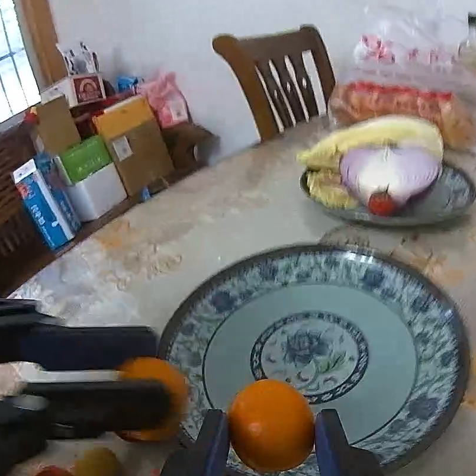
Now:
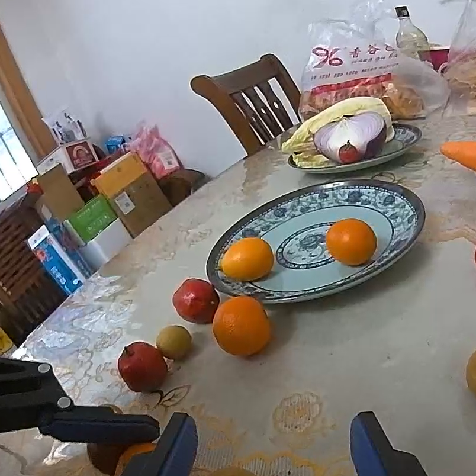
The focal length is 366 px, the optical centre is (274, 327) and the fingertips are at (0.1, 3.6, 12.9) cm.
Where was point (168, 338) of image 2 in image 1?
[90, 467]
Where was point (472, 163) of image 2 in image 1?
out of view
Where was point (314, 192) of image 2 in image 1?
[320, 253]
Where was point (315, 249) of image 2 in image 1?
[306, 366]
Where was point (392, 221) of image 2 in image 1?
[419, 348]
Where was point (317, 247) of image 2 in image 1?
[310, 362]
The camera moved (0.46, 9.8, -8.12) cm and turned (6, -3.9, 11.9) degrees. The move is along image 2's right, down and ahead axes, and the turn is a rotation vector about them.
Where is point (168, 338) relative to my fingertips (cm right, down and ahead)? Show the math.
Match in image 1: (90, 467)
Lens distortion: too large to triangulate
Depth by eye: about 23.5 cm
Right of the camera: about -7.1 cm
Down from the camera: about 0.8 cm
From the fingertips = (right, down, depth) - fingertips = (-7.1, 0.8, 23.5) - (0.1, 3.6, 12.9) = (-7.2, -2.8, 10.6) cm
Is that point where the fingertips would close? no
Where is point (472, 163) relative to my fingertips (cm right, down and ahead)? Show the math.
Match in image 1: out of view, so can't triangulate
Depth by eye: about 25.2 cm
Right of the camera: about 16.6 cm
Down from the camera: about -13.7 cm
From the fingertips = (right, down, depth) - fingertips = (16.6, -13.7, 25.2) - (0.1, 3.6, 12.9) = (16.5, -17.3, 12.3) cm
Is that point where the fingertips would close? no
